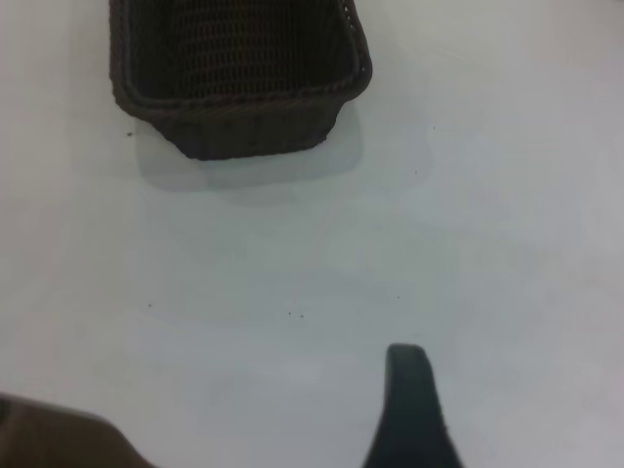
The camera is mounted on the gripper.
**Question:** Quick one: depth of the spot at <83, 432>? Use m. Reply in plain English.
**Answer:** Measured from the camera, the spot at <83, 432> is 0.408 meters away.

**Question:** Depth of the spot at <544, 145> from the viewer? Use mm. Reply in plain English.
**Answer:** The range from the camera to the spot at <544, 145> is 565 millimeters.

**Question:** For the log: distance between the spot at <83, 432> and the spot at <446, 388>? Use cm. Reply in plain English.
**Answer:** The direct distance between the spot at <83, 432> and the spot at <446, 388> works out to 25.7 centimeters.

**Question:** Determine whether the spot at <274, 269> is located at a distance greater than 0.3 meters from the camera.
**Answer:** yes

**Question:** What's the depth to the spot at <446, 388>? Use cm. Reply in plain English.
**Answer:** The estimated depth of the spot at <446, 388> from the camera is 43.9 centimeters.

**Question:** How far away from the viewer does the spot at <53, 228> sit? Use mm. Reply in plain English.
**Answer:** The distance between the lens and the spot at <53, 228> is 487 millimeters.

